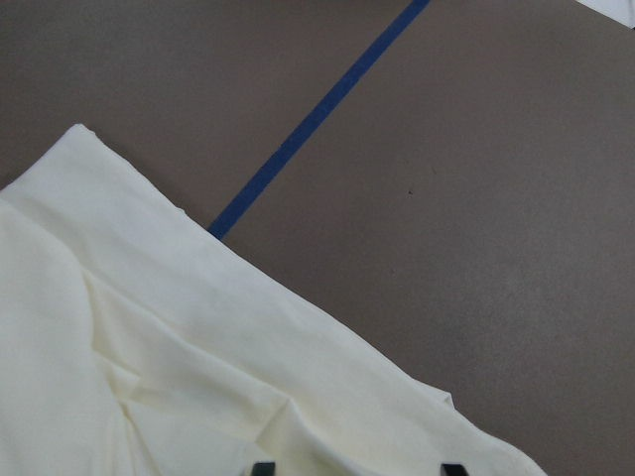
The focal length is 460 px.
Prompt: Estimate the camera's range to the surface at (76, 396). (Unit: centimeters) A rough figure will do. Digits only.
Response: 19

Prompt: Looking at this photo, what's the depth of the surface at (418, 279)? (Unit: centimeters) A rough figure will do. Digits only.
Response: 25

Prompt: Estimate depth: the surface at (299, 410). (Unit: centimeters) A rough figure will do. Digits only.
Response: 21

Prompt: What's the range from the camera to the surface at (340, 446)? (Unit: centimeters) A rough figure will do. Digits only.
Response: 20

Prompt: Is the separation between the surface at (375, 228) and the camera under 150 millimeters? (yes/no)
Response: No.

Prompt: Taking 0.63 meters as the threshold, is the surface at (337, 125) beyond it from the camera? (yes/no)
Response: No.

